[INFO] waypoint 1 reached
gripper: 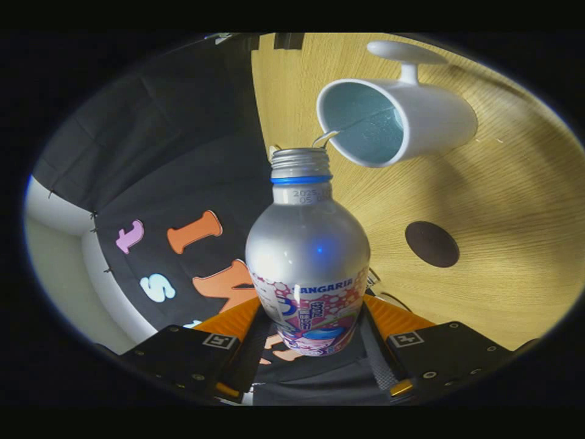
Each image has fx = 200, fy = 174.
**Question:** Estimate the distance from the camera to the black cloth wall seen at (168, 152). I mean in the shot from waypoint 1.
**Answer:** 23.3 inches

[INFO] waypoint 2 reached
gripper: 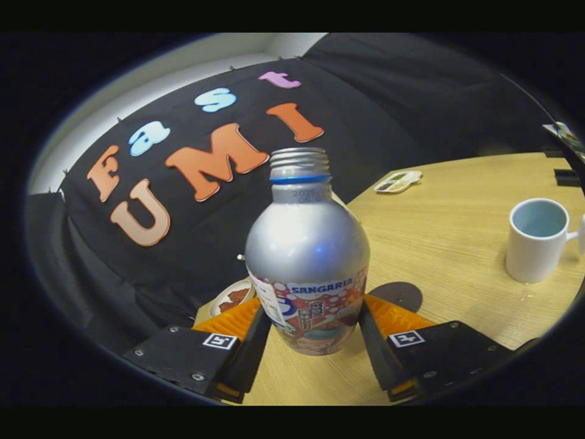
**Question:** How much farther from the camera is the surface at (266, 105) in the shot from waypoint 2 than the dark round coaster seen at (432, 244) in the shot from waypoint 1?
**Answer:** 16.5 inches

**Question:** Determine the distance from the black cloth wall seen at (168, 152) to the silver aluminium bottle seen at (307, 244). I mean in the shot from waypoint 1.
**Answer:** 29.7 inches

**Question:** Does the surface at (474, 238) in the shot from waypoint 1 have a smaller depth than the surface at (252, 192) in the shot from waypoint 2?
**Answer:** yep

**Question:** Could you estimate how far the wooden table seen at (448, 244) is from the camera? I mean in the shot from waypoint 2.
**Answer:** 7.9 inches

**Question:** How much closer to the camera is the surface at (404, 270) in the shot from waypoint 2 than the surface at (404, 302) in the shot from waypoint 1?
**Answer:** 3.5 inches

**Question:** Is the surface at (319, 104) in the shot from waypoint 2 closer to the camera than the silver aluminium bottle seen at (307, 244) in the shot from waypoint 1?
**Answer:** nope

